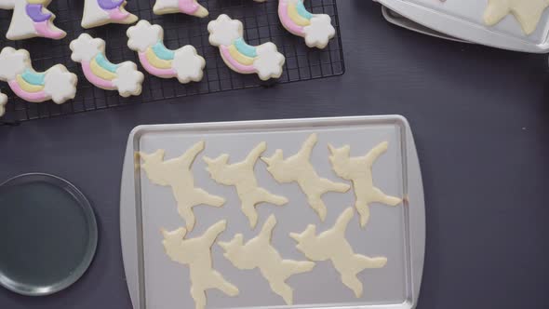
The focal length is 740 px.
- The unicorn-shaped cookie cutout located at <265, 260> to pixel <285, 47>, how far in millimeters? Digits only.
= 283
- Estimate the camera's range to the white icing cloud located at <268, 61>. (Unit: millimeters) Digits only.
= 958
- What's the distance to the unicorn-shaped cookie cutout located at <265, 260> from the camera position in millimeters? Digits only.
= 977
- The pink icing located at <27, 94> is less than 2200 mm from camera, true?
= yes
